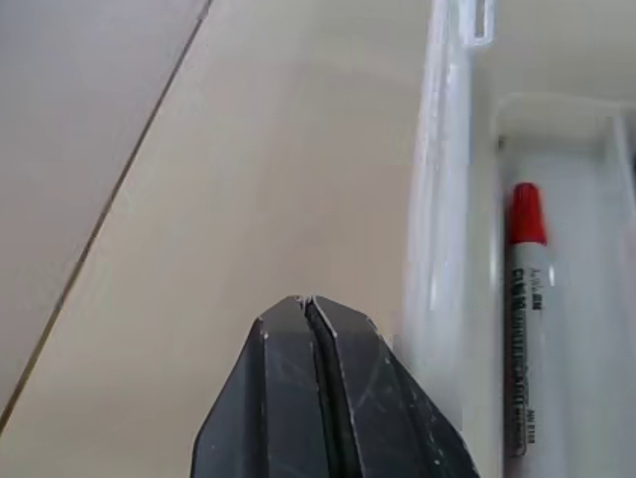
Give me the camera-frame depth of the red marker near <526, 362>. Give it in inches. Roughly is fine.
about 7 inches
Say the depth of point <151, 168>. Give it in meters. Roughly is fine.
about 0.25 meters
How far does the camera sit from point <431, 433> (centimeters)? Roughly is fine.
about 7 centimeters
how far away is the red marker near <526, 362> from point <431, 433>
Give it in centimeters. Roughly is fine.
about 13 centimeters
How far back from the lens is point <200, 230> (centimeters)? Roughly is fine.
about 22 centimeters
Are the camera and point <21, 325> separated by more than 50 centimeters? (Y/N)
N
